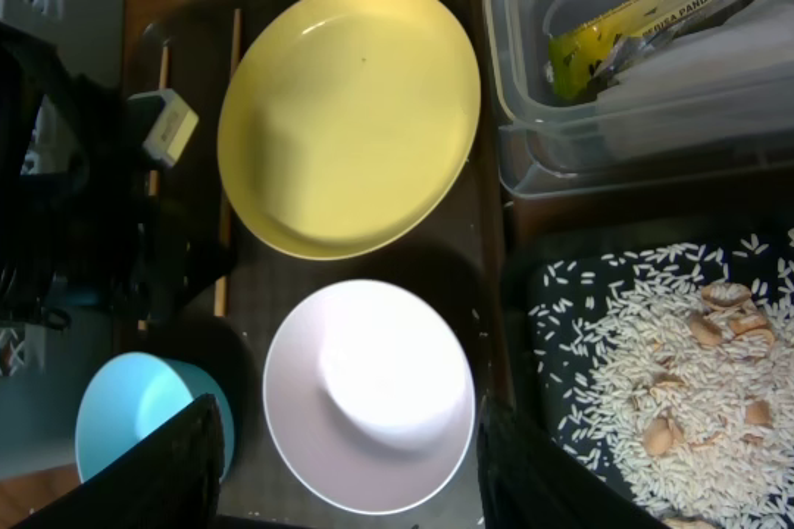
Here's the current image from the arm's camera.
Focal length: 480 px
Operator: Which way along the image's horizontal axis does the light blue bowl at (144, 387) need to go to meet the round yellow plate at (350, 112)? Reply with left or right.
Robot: right
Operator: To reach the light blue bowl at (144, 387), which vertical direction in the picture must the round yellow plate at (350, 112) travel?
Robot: down
